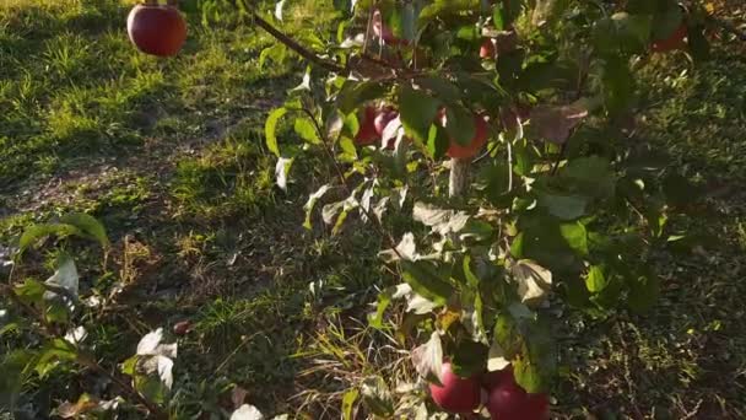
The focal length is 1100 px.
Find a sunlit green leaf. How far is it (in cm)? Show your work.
Location: (417, 112)
Edges: (410, 87), (423, 141)
Span in pixels = sqrt((423 - 410)^2 + (141 - 87)^2) = 56 px
Actual span: about 7.1 cm
Depth = focal length * actual span / span in pixels = 1100 * 7.1 / 56 = 139.5 cm
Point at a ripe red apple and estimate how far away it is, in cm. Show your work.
Location: (455, 392)
Edges: (432, 383), (479, 403)
Span in pixels = sqrt((479 - 432)^2 + (403 - 383)^2) = 51 px
Actual span: about 7.4 cm
Depth = focal length * actual span / span in pixels = 1100 * 7.4 / 51 = 159.6 cm
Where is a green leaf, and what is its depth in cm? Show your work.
Location: (536, 356)
Edges: (534, 392), (539, 318)
Span in pixels = sqrt((539 - 534)^2 + (392 - 318)^2) = 74 px
Actual span: about 9.5 cm
Depth = focal length * actual span / span in pixels = 1100 * 9.5 / 74 = 141.2 cm
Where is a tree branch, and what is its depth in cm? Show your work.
Location: (295, 44)
Edges: (249, 11), (340, 71)
Span in pixels = sqrt((340 - 249)^2 + (71 - 11)^2) = 109 px
Actual span: about 14.3 cm
Depth = focal length * actual span / span in pixels = 1100 * 14.3 / 109 = 144.3 cm
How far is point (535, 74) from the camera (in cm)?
151.8
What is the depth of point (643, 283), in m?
1.756
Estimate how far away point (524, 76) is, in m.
1.520
